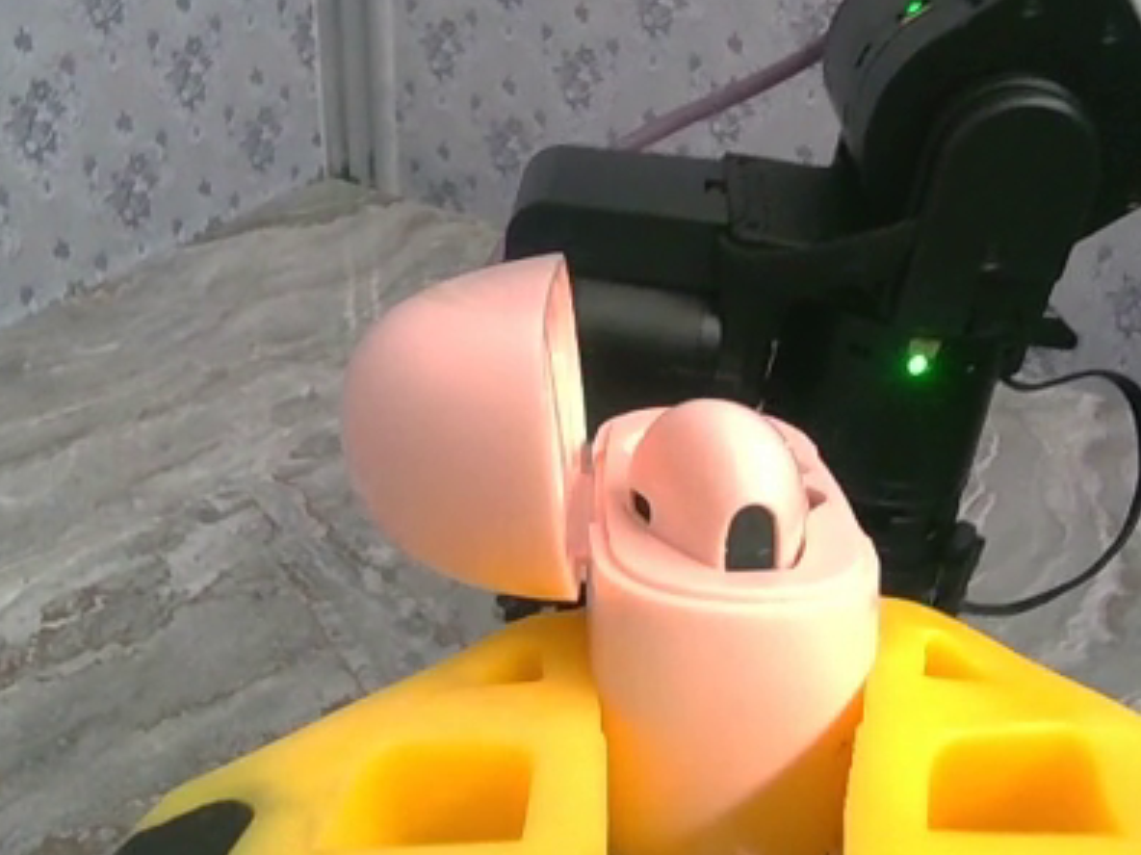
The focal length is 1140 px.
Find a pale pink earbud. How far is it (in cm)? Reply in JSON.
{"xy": [712, 483], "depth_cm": 7.5}
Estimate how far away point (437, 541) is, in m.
0.076
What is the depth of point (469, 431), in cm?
7.3
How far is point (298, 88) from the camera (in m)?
0.847
